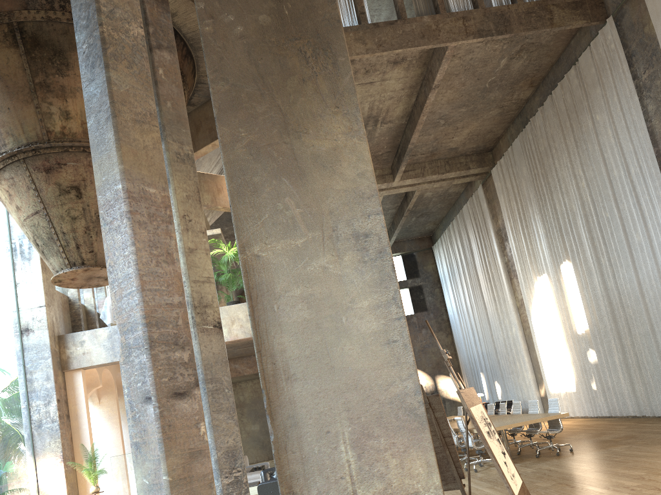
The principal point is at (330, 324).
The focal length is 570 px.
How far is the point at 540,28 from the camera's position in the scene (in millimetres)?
12334

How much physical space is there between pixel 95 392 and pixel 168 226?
10424mm

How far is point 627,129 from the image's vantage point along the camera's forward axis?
1225cm

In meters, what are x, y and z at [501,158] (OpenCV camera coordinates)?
(5.64, -5.47, 18.67)

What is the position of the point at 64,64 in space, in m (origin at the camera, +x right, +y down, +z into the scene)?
(-2.77, -2.71, 5.91)

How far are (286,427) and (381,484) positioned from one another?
2.45 feet

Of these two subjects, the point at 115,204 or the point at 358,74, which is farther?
the point at 358,74

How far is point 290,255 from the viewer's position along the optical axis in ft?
13.4

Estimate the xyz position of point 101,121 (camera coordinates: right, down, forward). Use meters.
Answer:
(-1.39, -1.24, 3.46)

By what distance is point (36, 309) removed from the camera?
35.1 feet

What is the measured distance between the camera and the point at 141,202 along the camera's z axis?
11.0 feet

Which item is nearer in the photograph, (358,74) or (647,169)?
(647,169)

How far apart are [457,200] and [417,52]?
37.2 ft

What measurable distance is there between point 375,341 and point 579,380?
14068mm

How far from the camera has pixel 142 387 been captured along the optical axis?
3.18 m

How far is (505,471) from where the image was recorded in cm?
395

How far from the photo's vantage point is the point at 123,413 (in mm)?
13802

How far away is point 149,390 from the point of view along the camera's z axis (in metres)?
3.13

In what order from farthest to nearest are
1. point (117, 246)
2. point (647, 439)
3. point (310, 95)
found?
point (647, 439) → point (310, 95) → point (117, 246)

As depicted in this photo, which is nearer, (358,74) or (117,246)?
(117,246)

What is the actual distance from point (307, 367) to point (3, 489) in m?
44.1

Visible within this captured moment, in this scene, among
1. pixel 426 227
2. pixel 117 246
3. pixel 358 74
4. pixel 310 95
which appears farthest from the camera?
pixel 426 227

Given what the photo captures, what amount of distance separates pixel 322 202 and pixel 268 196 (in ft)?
1.29
